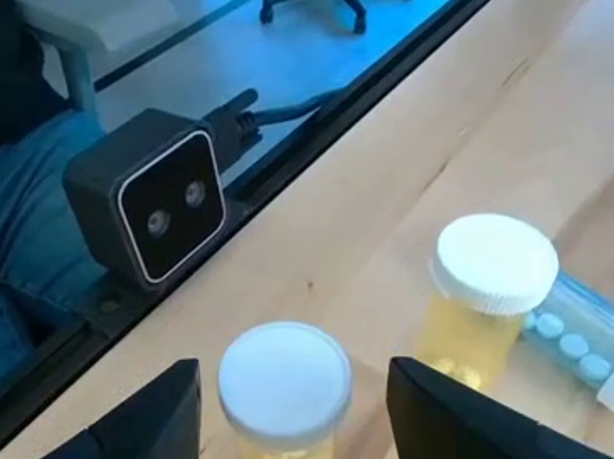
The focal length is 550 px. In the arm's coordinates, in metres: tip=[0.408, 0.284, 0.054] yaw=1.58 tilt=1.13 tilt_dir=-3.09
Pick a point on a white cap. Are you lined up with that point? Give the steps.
White cap: at (283, 370)
Where the gripper would land if lowered vertically: (304, 379)
Gap right in the image ≈ -0.004 m
Gap up in the image ≈ 0.001 m
Image right, in the arm's axes = (cos(yaw), sin(yaw)) = (cos(1.58), sin(1.58)) = (-0.009, 1.000)
Image up, in the arm's axes = (-sin(yaw), cos(yaw)) = (-1.000, -0.009)
Move = gap right × image right + gap up × image up = -0.004 × (-0.009, 1.000) + 0.001 × (-1.000, -0.009) = (-0.001, -0.004) m
New position = tip + move = (0.408, 0.284) + (-0.001, -0.004) = (0.407, 0.280) m
Length of the move = √((-0.001)² + (-0.004)²) = 0.004 m
Lined up (within 0.02 m)? 0.004 < 0.02, so yes
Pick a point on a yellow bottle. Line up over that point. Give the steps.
Yellow bottle: at (497, 258)
Where the gripper would land if lowered vertically: (304, 379)
Gap right in the image ≈ 0.045 m
Gap up in the image ≈ 0.029 m
Image right, in the arm's axes = (cos(yaw), sin(yaw)) = (cos(1.58), sin(1.58)) = (-0.009, 1.000)
Image up, in the arm's axes = (-sin(yaw), cos(yaw)) = (-1.000, -0.009)
Move = gap right × image right + gap up × image up = 0.045 × (-0.009, 1.000) + 0.029 × (-1.000, -0.009) = (-0.029, 0.045) m
New position = tip + move = (0.408, 0.284) + (-0.029, 0.045) = (0.379, 0.329) m
Length of the move = √((-0.029)² + 0.045²) = 0.054 m
Already lined up (within 0.02 m)? 0.054 ≥ 0.02, so no
